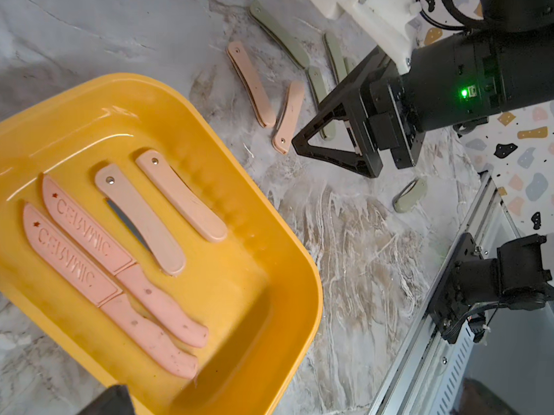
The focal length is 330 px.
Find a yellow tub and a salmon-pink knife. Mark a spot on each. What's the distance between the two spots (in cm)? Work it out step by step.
Yellow tub: pixel (246, 287), depth ≈ 31.8 cm
Salmon-pink knife: pixel (66, 211), depth ≈ 23.9 cm
Difference across the image ≈ 13.7 cm
Depth difference = 31.8 - 23.9 = 7.9 cm
Straight-line distance = sqrt(difference across the image^2 + depth difference^2) = sqrt(13.7^2 + 7.9^2) = 15.8 cm
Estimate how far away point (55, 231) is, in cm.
23.3
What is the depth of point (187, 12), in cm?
35.0
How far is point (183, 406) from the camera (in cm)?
25.8
